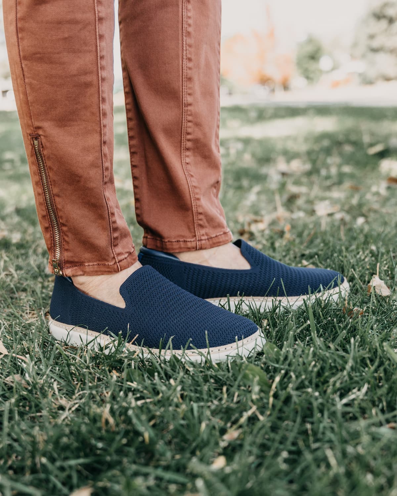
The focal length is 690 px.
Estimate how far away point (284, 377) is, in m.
0.751
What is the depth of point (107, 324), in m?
0.840
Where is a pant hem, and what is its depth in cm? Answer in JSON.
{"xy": [100, 267], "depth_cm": 83.8}
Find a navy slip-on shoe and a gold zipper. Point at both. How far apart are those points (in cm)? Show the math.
Navy slip-on shoe: at (151, 320), depth ≈ 82.3 cm
Gold zipper: at (49, 207), depth ≈ 81.8 cm
Offset across the image ≈ 18.0 cm
Depth offset = 82.3 - 81.8 = 0.5 cm
Straight-line distance = √(offset across the image² + depth offset²) = √(18.0² + 0.5²) = 18.0 cm
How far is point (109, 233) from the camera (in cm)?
82.9
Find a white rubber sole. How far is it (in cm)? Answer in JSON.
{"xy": [187, 354], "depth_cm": 79.7}
